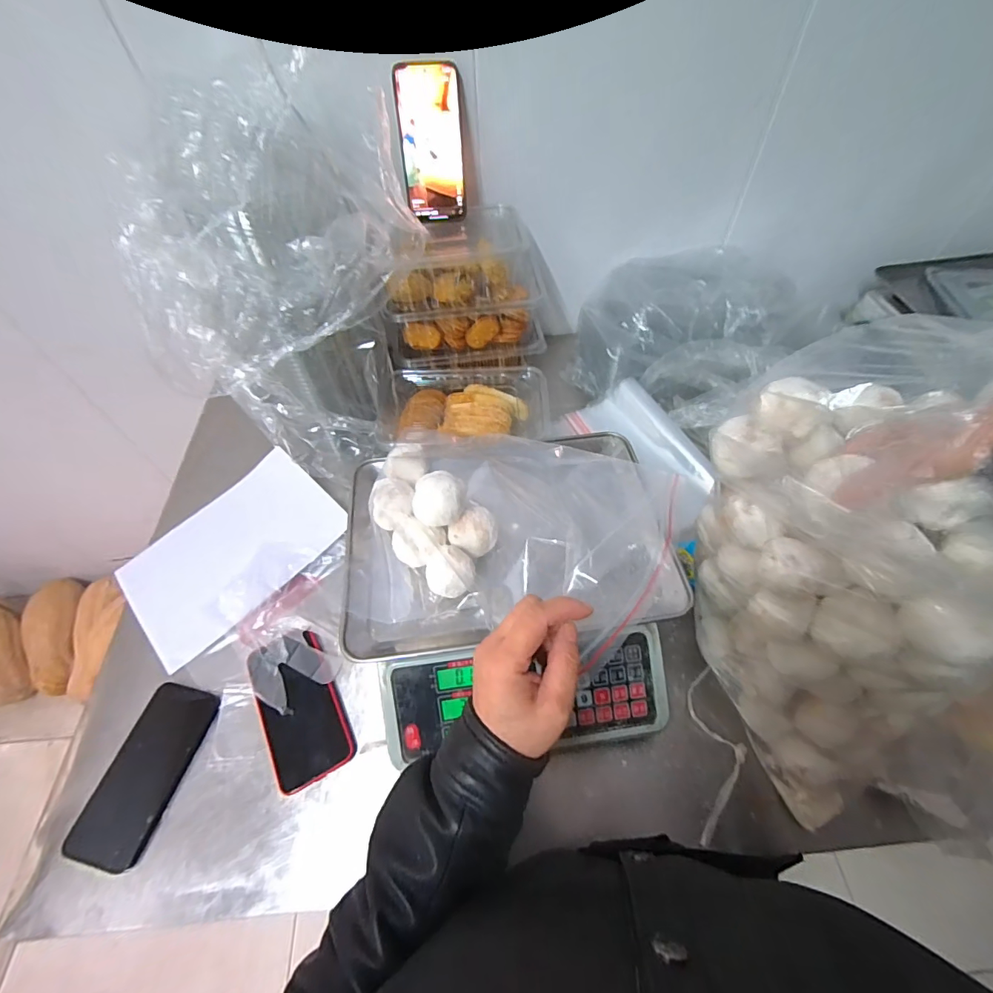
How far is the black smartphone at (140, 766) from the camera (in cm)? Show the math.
Edge pixels: (195, 688), (90, 867)
Real size parallel to the image plane ≈ 21.5 cm
Apparent size = √((195 − 90)² + (867 − 688)²) = 208 px
Focal length ≈ 460 px
Depth = focal length × real size ÷ apparent size = 460 × 21.5 ÷ 208 = 47.5 cm
